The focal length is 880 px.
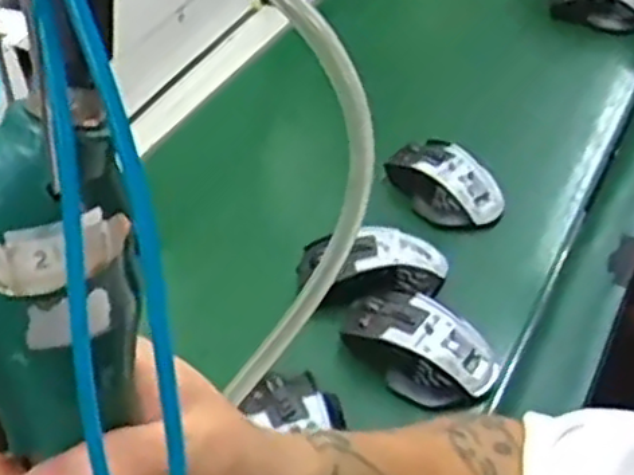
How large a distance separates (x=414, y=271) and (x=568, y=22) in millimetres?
544

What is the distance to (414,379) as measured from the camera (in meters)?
0.623

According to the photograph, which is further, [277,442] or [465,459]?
[465,459]

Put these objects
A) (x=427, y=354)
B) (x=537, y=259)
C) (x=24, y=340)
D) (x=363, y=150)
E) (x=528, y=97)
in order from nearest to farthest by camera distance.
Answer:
(x=24, y=340) < (x=363, y=150) < (x=427, y=354) < (x=528, y=97) < (x=537, y=259)

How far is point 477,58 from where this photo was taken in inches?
46.99

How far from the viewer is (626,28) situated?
1039mm

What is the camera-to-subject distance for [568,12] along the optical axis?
1.079 meters

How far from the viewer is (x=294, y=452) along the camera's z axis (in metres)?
0.321

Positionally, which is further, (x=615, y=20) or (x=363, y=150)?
(x=615, y=20)

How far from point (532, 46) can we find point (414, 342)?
2.086ft

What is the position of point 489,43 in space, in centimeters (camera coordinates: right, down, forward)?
(22.8, -25.7, 116.4)

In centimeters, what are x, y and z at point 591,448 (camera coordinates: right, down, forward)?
(13.3, 10.3, 42.6)

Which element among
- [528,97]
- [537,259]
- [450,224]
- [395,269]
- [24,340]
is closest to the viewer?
[24,340]

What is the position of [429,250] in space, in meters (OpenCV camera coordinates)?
(0.092, 0.010, 0.721)

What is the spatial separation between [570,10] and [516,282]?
20.41 inches

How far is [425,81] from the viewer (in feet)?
4.189

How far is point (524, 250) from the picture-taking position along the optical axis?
4.587 feet

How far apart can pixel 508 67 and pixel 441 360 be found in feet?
2.181

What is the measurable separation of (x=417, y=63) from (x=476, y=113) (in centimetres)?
11.3

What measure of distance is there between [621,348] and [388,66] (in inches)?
20.95

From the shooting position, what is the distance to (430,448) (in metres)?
0.410

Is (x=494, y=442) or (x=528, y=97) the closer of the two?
(x=494, y=442)

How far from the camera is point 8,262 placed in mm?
210
